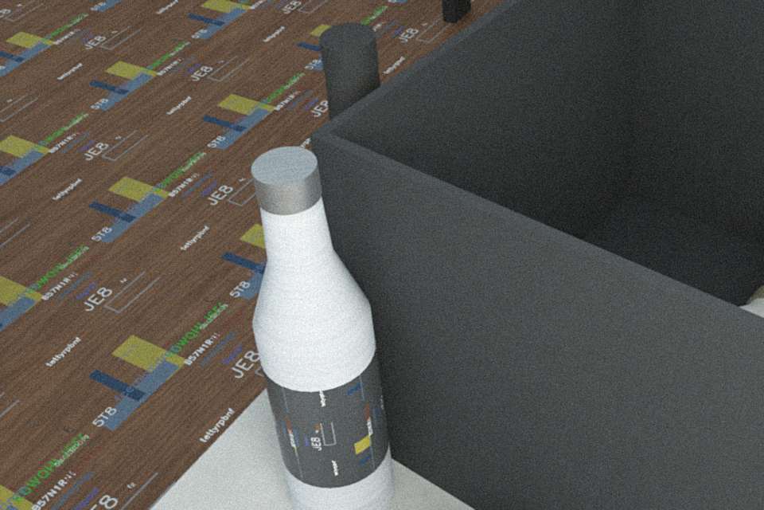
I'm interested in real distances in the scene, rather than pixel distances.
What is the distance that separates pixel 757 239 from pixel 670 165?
0.078 meters

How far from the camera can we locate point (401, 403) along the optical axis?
642 mm

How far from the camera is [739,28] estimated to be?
0.714 metres

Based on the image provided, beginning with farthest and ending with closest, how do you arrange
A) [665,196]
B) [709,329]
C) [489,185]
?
[665,196], [489,185], [709,329]

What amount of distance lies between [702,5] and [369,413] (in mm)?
337

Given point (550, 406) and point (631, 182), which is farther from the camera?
point (631, 182)

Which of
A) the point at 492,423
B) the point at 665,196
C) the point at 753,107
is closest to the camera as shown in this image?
the point at 492,423

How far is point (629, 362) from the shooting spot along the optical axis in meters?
0.492

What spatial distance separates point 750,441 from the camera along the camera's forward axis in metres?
0.467

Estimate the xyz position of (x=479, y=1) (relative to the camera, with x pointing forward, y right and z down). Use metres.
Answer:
(2.697, 0.227, -0.590)

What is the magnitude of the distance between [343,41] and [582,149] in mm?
226

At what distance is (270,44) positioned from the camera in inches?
103.70

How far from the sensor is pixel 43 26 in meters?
2.808

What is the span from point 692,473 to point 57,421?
4.717 ft

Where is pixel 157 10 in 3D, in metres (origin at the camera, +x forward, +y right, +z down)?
(2.816, -0.547, -0.593)

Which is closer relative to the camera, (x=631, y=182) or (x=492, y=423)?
(x=492, y=423)

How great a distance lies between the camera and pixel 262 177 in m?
0.518

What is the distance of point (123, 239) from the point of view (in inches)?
83.59

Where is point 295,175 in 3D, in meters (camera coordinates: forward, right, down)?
(0.517, -0.039, -0.035)

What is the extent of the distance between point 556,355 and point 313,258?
0.121 metres

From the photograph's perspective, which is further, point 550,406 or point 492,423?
point 492,423

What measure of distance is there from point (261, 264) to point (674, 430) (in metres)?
1.572

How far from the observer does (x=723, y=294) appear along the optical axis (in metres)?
0.762
